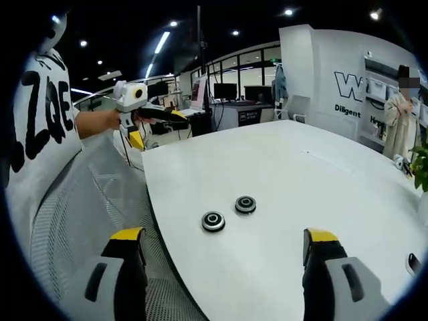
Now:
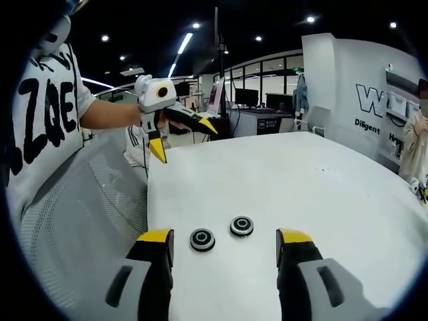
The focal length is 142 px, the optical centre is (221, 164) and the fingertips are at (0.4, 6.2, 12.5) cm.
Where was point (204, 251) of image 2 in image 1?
[216, 231]
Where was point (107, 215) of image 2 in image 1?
[109, 215]
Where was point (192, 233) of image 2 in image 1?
[204, 215]
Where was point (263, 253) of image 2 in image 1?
[269, 226]
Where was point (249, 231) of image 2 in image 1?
[253, 208]
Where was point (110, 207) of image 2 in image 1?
[111, 207]
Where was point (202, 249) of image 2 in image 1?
[214, 230]
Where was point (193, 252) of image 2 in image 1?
[205, 233]
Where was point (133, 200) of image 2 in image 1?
[136, 197]
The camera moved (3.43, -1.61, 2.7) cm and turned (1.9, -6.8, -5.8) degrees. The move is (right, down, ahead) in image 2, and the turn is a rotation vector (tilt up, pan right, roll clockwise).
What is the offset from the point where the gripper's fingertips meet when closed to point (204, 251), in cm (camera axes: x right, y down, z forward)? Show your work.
Same point in image 1: (216, 231)
Lens distortion: significant, but it mostly cancels in the depth
Corrected for the turn = (216, 231) rotated by (-1.9, 6.8, 5.8) degrees = (226, 237)
Shift in x = 226 - 204 = 22 px
Pixels from centre = 226 - 221 = 5 px
Depth = (focal length * move right - pixels from centre * move ahead) / shift = (142 * 3.43 - 5 * 2.7) / 22 = (487.06 - 13.5) / 22 = 473.56 / 22 = 21.5 cm
Right of the camera ≈ -2.9 cm
Down from the camera ≈ 15.3 cm
Offset = (right, down, depth) - fingertips = (-2.9, 15.3, 21.5) - (0.4, 6.2, 12.5) = (-3.3, 9.1, 9.0) cm
Between the fingers? no
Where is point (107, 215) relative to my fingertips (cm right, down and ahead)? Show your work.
Same point in image 1: (109, 215)
Lens distortion: too large to triangulate
Depth ≈ 18.2 cm
Right of the camera ≈ -20.6 cm
Down from the camera ≈ 9.2 cm
Offset = (right, down, depth) - fingertips = (-20.6, 9.2, 18.2) - (0.4, 6.2, 12.5) = (-21.0, 3.0, 5.7) cm
Between the fingers? no
